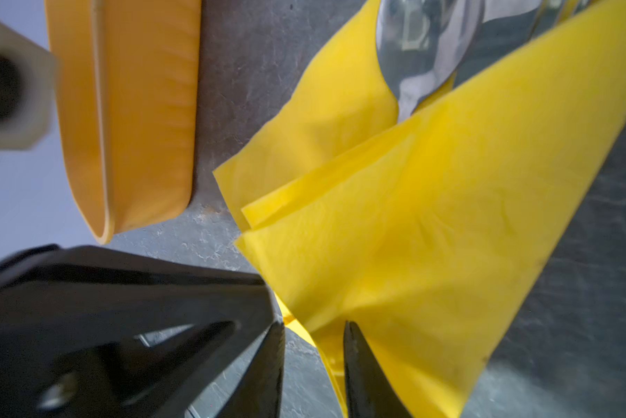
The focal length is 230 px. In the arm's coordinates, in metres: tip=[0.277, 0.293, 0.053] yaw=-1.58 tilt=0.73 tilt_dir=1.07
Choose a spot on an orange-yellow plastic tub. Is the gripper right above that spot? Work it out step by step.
Orange-yellow plastic tub: at (125, 45)
Going straight down, the gripper lands at: (313, 331)
Gap right in the image ~ -0.127 m
Gap up in the image ~ 0.129 m
Image right, in the arm's axes = (cos(yaw), sin(yaw)) = (cos(-1.58), sin(-1.58)) = (-0.009, -1.000)
Image up, in the arm's axes = (-sin(yaw), cos(yaw)) = (1.000, -0.009)
Move = gap right * image right + gap up * image up = -0.127 * (-0.009, -1.000) + 0.129 * (1.000, -0.009) = (0.130, 0.126) m
Target = tip + move = (0.277, 0.293) + (0.130, 0.126) = (0.407, 0.419) m
Length of the move = sqrt(0.130**2 + 0.126**2) = 0.181 m
Lined up (within 0.02 m)? 0.181 >= 0.02, so no
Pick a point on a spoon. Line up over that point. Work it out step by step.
Spoon: at (426, 31)
Going straight down, the gripper lands at: (313, 331)
Gap right in the image ~ 0.029 m
Gap up in the image ~ 0.107 m
Image right, in the arm's axes = (cos(yaw), sin(yaw)) = (cos(-1.58), sin(-1.58)) = (-0.009, -1.000)
Image up, in the arm's axes = (-sin(yaw), cos(yaw)) = (1.000, -0.009)
Move = gap right * image right + gap up * image up = 0.029 * (-0.009, -1.000) + 0.107 * (1.000, -0.009) = (0.107, -0.030) m
Target = tip + move = (0.277, 0.293) + (0.107, -0.030) = (0.384, 0.263) m
Length of the move = sqrt(0.107**2 + (-0.030)**2) = 0.111 m
Lined up before the move (within 0.02 m)? 0.111 >= 0.02, so no
